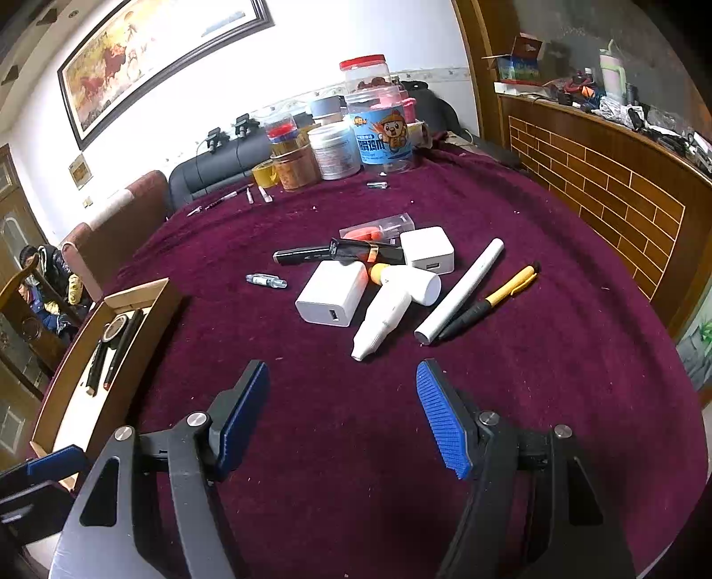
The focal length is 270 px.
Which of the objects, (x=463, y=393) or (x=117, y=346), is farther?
(x=117, y=346)

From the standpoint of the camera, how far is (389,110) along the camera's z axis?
0.379m

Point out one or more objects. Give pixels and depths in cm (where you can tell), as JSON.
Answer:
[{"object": "white charger", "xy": [332, 292], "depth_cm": 22.6}, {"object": "brick-patterned wooden counter", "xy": [601, 178]}, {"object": "white tube", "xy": [463, 294], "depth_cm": 20.5}, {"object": "black marker", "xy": [312, 255], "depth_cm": 30.7}, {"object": "yellow tape roll", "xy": [263, 174], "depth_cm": 59.3}, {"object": "yellow-and-black pen", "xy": [494, 299], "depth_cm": 19.7}]

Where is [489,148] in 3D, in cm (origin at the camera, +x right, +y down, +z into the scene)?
(69.4, -67.7, 103.0)

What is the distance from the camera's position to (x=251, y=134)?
139.1cm

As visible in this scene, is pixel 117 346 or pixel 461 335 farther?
pixel 117 346

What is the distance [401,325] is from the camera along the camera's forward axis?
0.215 metres

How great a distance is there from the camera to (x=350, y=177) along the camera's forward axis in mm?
488

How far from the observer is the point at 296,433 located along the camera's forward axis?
0.168m

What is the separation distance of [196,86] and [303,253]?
1847mm

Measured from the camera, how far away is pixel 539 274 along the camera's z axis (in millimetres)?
209

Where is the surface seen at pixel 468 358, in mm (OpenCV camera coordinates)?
(89, 47, 176)

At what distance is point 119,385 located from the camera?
7.82 inches

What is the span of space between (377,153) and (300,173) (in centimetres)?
15.8

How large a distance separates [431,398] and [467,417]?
2.5 cm

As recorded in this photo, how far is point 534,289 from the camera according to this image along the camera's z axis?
0.199 m

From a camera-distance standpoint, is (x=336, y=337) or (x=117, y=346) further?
(x=117, y=346)

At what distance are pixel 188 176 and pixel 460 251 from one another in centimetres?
174.5
